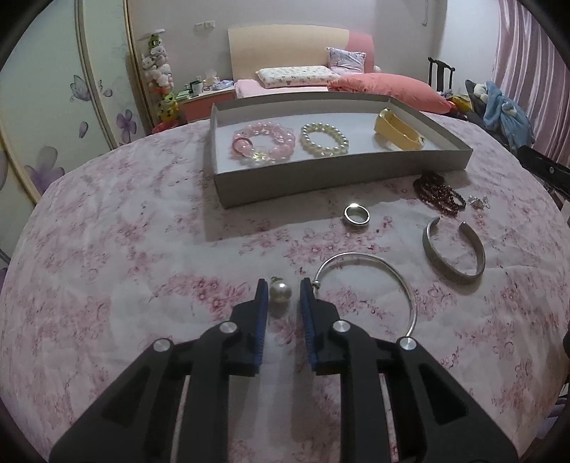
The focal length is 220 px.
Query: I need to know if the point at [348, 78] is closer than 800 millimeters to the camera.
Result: No
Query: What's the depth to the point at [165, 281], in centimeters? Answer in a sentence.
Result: Seen from the camera, the point at [165, 281] lies at a depth of 13.5 centimeters.
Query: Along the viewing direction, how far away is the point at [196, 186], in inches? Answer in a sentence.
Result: In camera coordinates, the point at [196, 186] has a depth of 7.9 inches.
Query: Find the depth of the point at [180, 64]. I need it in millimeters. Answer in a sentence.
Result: The distance from the camera to the point at [180, 64] is 1389 millimeters.
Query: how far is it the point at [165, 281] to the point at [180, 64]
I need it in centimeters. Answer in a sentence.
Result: The vector from the point at [165, 281] to the point at [180, 64] has a length of 218.2 centimeters.
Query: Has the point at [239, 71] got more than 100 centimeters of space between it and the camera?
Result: Yes
